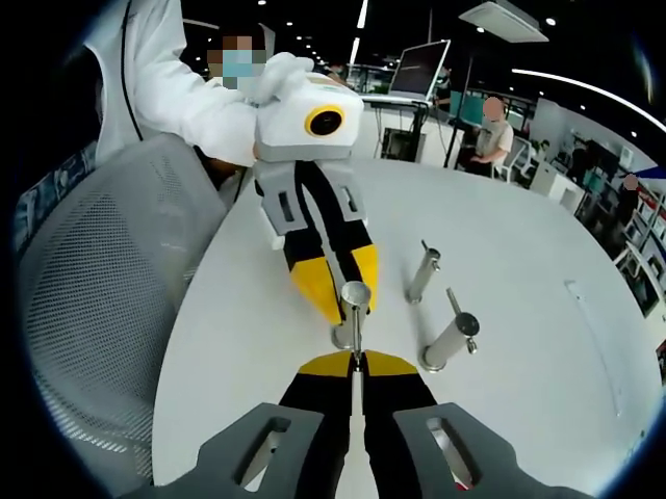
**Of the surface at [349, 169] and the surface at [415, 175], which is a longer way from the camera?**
the surface at [415, 175]

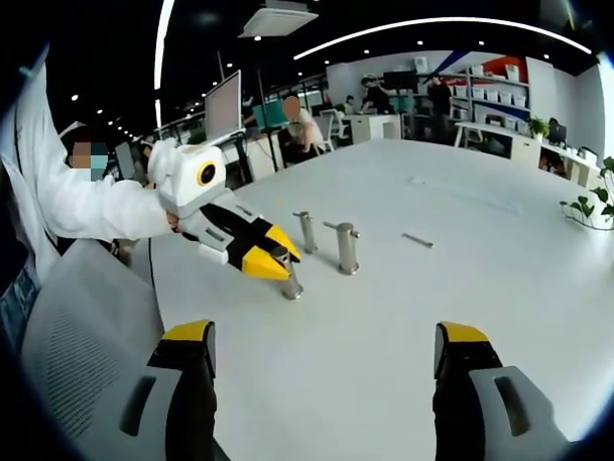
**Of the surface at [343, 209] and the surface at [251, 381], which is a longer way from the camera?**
the surface at [343, 209]

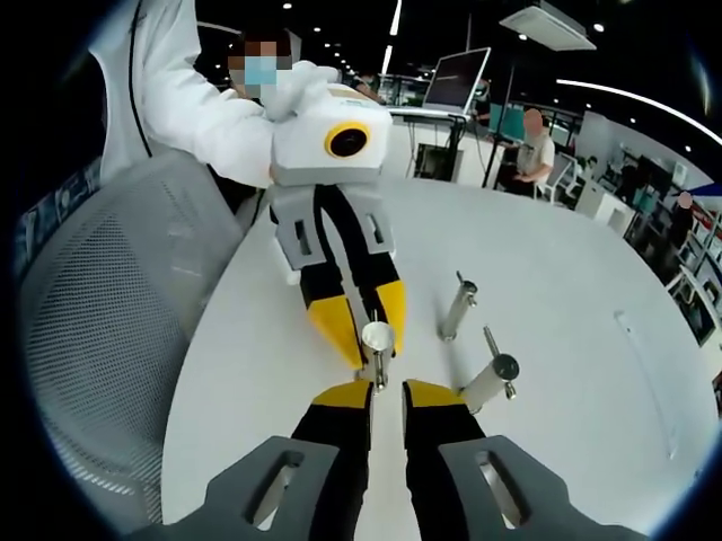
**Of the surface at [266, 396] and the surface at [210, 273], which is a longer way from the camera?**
the surface at [210, 273]

